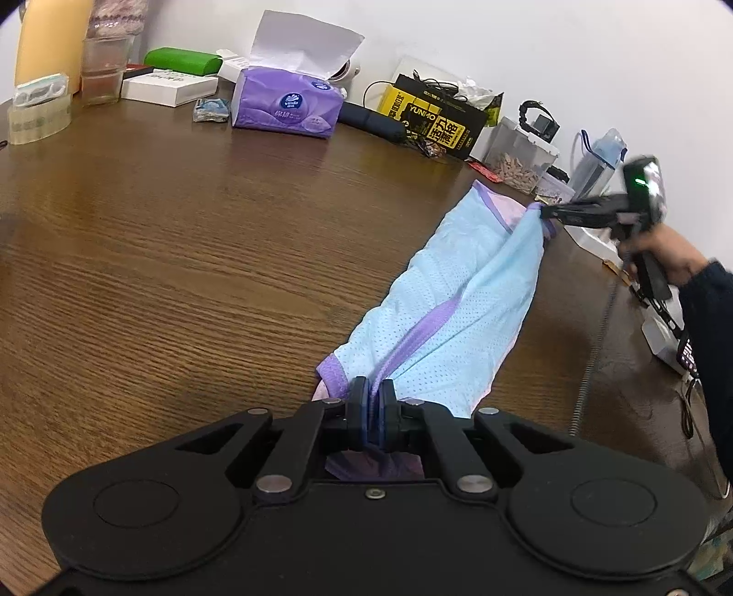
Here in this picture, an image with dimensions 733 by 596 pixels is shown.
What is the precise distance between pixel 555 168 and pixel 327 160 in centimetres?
55.8

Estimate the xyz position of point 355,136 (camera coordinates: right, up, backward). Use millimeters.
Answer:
(-30, 252, -485)

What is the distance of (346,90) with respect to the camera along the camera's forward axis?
0.570m

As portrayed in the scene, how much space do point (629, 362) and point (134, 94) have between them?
0.757 m

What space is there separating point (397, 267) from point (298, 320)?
104 millimetres

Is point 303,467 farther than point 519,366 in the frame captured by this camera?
No

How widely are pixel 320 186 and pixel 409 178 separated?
0.154 m

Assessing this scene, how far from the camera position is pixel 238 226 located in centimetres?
23.1

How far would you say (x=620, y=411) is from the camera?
245 mm

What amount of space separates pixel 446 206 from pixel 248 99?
276mm

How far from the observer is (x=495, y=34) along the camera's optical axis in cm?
49.5

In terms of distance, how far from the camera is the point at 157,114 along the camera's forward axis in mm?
330

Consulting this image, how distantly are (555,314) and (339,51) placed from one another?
1.338 ft

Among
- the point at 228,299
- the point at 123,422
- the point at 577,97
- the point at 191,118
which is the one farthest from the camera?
the point at 577,97

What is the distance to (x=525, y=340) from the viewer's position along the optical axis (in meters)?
0.264

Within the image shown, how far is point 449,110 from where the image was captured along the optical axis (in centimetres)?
54.8

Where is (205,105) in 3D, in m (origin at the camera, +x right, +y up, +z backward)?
(-0.220, 0.252, -0.351)

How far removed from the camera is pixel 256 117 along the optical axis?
1.175 ft

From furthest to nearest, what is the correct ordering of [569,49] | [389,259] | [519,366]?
[569,49] > [389,259] > [519,366]

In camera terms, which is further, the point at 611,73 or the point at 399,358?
the point at 611,73

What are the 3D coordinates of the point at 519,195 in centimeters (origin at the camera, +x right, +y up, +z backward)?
(28.3, 20.4, -60.9)

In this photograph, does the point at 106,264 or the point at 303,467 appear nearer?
the point at 303,467

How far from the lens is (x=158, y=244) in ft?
0.620
